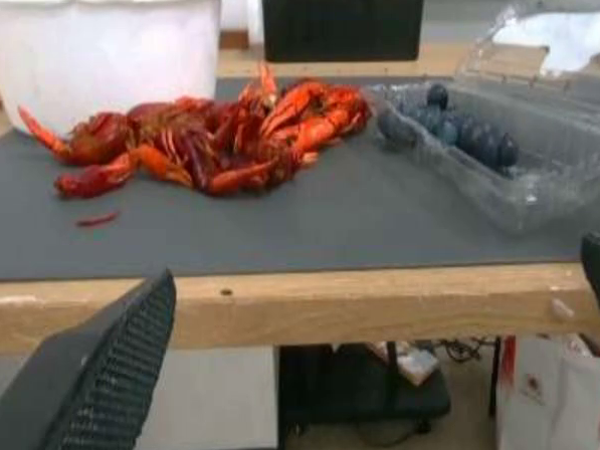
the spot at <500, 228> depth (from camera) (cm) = 29
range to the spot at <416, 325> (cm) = 25
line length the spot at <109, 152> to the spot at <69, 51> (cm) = 7
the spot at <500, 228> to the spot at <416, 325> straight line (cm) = 8
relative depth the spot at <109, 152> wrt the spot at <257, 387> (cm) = -71
